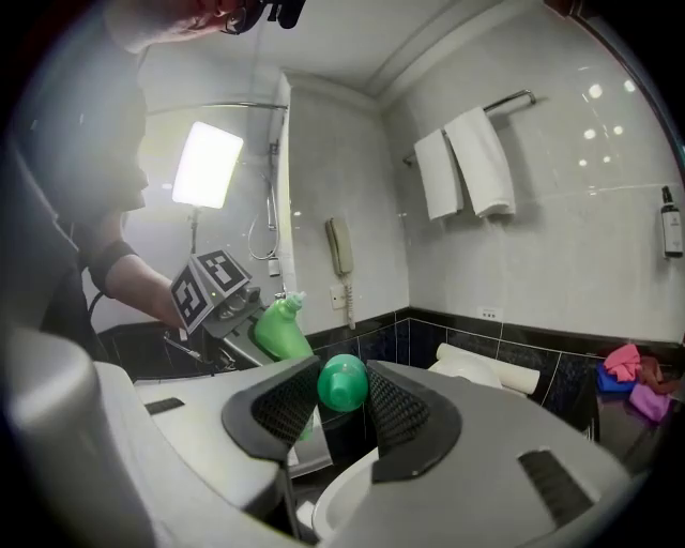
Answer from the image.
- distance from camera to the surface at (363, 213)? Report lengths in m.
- Around 0.694m.
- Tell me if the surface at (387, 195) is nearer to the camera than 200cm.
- yes
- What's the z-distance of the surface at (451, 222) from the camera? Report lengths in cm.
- About 57.1cm from the camera.
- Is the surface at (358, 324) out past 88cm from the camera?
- no
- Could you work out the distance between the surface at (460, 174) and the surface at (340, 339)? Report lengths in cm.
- Estimated: 81.8cm.
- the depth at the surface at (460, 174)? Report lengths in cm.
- Somewhere near 47.8cm.
